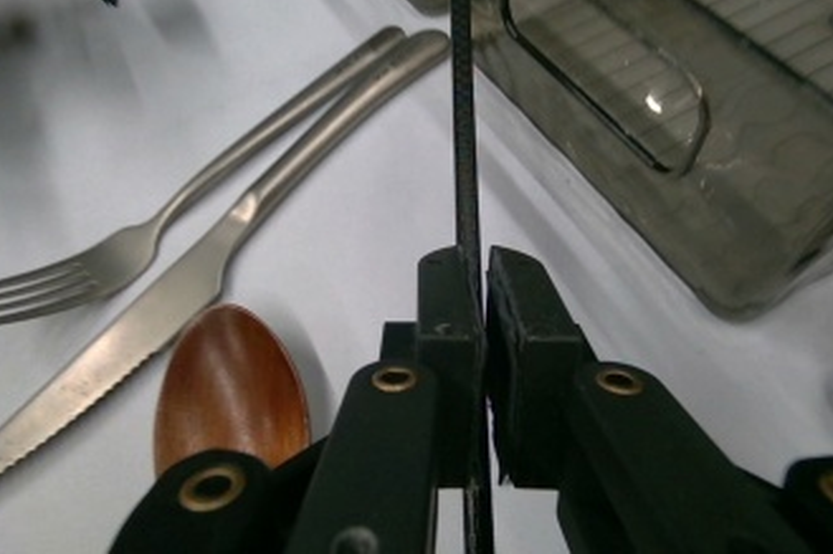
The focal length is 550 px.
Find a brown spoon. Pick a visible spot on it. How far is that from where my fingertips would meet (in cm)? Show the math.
Where the fingertips would meet: at (463, 283), depth: about 11.2 cm
Brown spoon: at (231, 408), depth: about 14.0 cm
Ahead = object depth - fingertip depth = 14.0 - 11.2 = 2.8 cm
Right of the fingertips: about -5.7 cm
Down from the fingertips: about 3.4 cm
Total distance = sqrt(ahead^2 + right^2 + down^2) = sqrt(2.8^2 + (-5.7)^2 + 3.4^2) = 7.2 cm
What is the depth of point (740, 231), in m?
0.133
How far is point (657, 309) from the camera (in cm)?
15.9
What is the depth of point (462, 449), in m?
0.075
